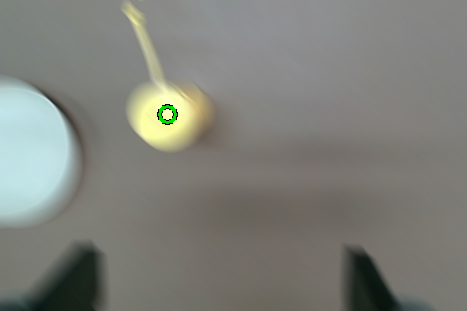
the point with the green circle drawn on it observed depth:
17 inches
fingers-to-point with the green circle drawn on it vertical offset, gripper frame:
Up: 1 inch
